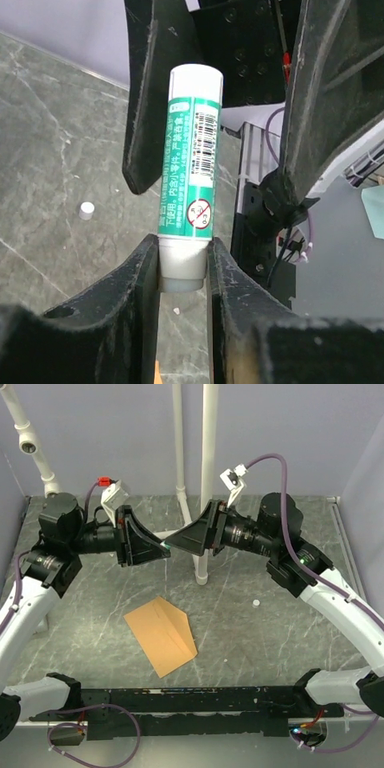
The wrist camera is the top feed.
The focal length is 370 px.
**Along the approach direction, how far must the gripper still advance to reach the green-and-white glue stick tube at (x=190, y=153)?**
About 0.012 meters.

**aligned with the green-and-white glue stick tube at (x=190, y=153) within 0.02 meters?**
No

